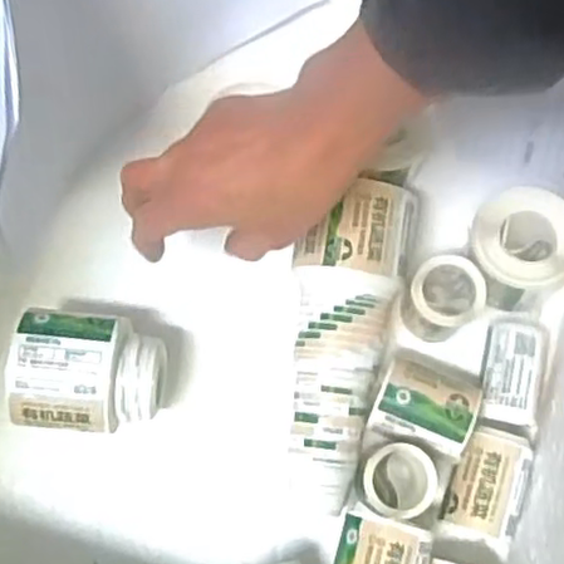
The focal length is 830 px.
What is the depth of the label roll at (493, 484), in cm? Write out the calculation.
Edges: (503, 430), (474, 541)
True span ≈ 7.0 cm
Apparent span = √((503 - 474)² + (541 - 430)²) = 115 px
Distance = focal length × true span / apparent span = 830 × 7.0 / 115 = 50.5 cm
